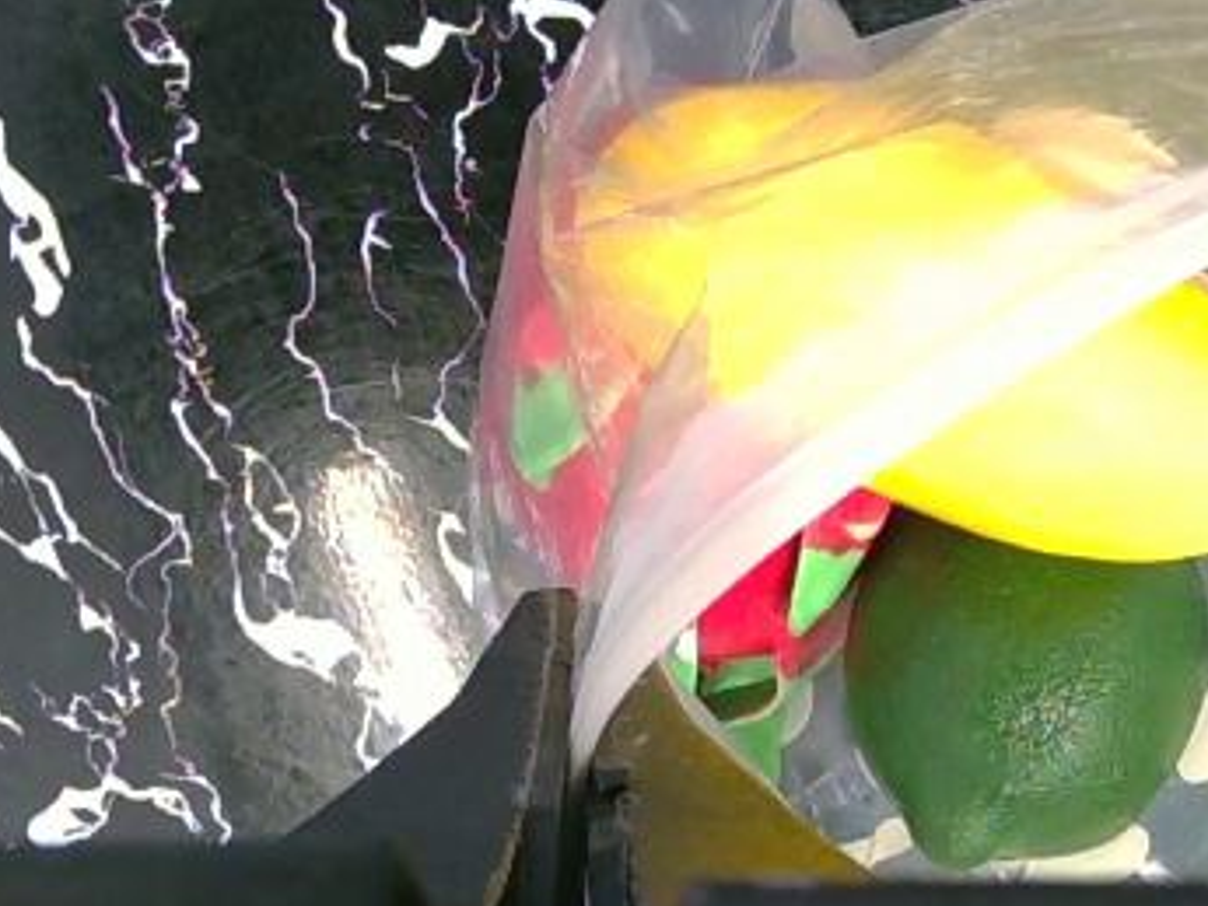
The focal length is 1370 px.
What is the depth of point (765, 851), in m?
0.078
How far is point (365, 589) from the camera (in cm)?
34.7
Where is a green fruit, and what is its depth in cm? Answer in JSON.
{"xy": [1020, 683], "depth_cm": 24.2}
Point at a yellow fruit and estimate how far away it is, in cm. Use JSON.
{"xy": [1129, 442], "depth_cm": 21.0}
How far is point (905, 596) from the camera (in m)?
0.255
